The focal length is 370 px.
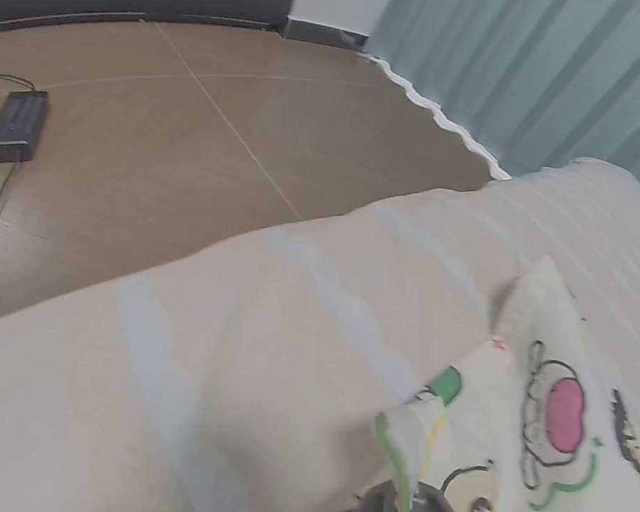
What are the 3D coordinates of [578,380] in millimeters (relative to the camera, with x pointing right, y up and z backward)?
(100, -48, -114)

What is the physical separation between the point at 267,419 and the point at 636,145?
148.1 centimetres

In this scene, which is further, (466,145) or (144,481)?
(466,145)

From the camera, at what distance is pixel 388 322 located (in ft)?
0.488

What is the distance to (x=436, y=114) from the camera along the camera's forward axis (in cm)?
160.3

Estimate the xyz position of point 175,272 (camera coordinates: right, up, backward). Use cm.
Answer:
(-5.7, -0.6, -14.5)

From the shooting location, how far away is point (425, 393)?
0.406ft

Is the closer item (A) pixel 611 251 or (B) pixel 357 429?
(B) pixel 357 429

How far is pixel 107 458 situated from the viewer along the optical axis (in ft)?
0.282

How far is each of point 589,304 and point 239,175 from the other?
0.756 metres

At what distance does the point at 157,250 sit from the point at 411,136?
3.384 ft

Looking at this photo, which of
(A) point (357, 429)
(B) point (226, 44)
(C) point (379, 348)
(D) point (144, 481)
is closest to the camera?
(D) point (144, 481)

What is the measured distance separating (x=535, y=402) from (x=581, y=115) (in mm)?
1456

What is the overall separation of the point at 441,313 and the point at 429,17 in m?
1.771

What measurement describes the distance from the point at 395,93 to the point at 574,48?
0.787 m

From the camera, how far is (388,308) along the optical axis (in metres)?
0.155

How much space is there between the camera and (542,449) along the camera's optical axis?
103 mm

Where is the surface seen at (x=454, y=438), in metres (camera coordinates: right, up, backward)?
(0.043, -0.061, -0.106)

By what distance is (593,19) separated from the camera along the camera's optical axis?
969 millimetres

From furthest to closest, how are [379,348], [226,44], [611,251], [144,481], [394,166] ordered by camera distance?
1. [226,44]
2. [394,166]
3. [611,251]
4. [379,348]
5. [144,481]

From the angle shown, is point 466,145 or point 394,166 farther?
point 466,145

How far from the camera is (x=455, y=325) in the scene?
0.159 meters

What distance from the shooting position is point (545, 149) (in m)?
1.262
